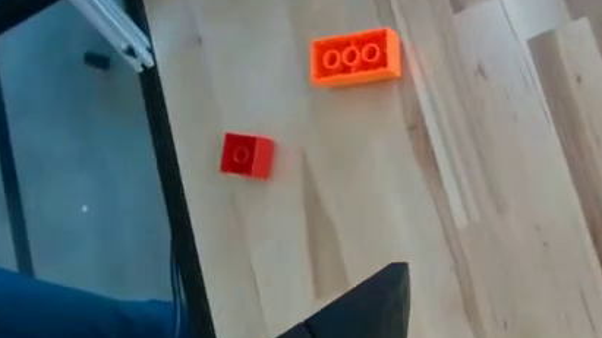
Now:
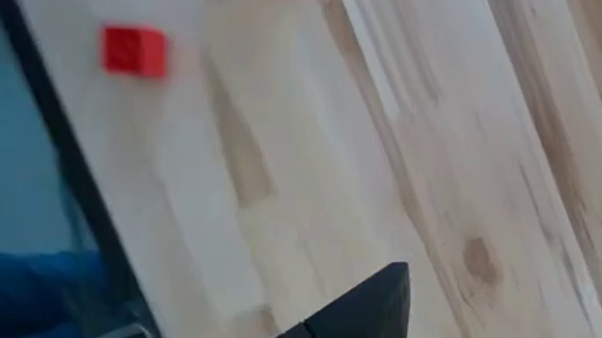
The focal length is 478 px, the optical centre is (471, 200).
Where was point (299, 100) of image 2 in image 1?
[379, 206]
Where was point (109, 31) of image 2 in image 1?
[230, 137]
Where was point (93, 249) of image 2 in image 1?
[186, 316]
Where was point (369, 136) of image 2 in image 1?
[438, 244]
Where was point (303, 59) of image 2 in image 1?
[387, 171]
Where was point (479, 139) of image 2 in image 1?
[540, 255]
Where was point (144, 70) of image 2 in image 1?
[254, 172]
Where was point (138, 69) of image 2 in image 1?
[249, 171]
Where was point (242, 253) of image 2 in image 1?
out of view
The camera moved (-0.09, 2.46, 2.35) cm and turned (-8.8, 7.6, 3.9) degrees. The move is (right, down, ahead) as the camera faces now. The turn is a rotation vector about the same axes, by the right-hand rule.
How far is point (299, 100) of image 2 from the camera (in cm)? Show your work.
Same point in image 1: (379, 206)
Lens distortion: small
With the camera's turn undone = (379, 206) rotated by (8.8, -7.6, -3.9) degrees = (308, 140)
Shift in y = 140 - 100 = 40 px
Pixels from centre = 140 - 200 = -60 px
Depth = (focal length * move down - pixels from centre * move ahead) / shift = (478 * 2.46 - (-60) * 2.35) / 40 = (1175.88 - (-141)) / 40 = 1316.88 / 40 = 32.9 cm
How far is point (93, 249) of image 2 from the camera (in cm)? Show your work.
Same point in image 1: (186, 316)
Lens distortion: too large to triangulate
Depth by eye ~ 35.6 cm
